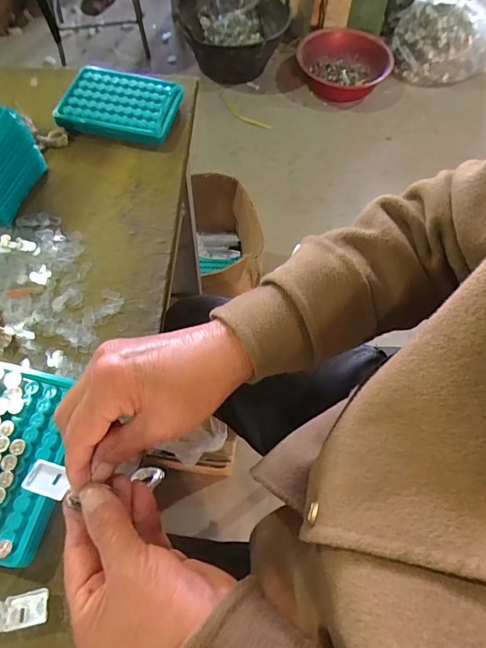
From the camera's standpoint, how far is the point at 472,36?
1535 mm

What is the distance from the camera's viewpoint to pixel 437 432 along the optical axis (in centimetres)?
19.8

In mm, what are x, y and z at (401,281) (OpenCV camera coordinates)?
(112, -30, 295)

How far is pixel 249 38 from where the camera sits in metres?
1.56

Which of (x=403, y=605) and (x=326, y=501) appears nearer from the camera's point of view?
(x=403, y=605)

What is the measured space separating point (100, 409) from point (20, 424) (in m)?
0.12

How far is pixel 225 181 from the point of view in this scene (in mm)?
1034

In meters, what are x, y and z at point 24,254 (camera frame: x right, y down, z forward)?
(-0.213, -0.068, 0.411)

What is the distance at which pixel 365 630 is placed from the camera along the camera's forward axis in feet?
0.60

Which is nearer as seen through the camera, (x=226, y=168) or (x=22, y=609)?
(x=22, y=609)

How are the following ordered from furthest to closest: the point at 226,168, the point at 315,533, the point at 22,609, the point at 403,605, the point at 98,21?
the point at 98,21, the point at 226,168, the point at 22,609, the point at 315,533, the point at 403,605

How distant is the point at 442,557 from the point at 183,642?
12.7 centimetres

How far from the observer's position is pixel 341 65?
1659 mm

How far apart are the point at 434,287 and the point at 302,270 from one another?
9.9 centimetres

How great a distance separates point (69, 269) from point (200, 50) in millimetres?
1383

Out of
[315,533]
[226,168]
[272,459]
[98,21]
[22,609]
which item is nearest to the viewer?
[315,533]

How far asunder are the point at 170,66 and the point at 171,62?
3.8 centimetres

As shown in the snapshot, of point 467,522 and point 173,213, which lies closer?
point 467,522

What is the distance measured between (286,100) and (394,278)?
1607 mm

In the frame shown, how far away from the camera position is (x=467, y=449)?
0.618 feet

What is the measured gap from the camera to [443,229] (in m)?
0.29

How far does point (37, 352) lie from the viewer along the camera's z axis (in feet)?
1.21

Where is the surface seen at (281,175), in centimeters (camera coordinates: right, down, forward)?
(13.5, -51.3, 145.3)
